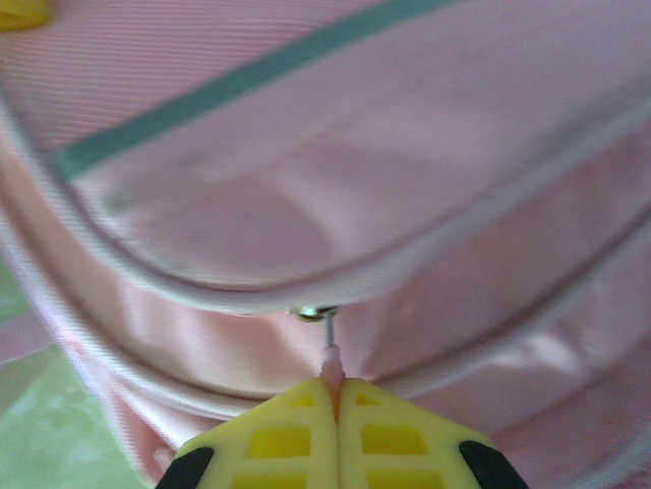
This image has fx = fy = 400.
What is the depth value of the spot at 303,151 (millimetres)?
about 96 millimetres
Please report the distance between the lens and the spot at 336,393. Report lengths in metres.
about 0.084 metres
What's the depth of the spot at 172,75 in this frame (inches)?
about 4.0 inches
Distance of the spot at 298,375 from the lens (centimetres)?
about 10.5 centimetres
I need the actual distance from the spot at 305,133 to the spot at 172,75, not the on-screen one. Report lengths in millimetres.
about 39 millimetres
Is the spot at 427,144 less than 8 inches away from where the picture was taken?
yes
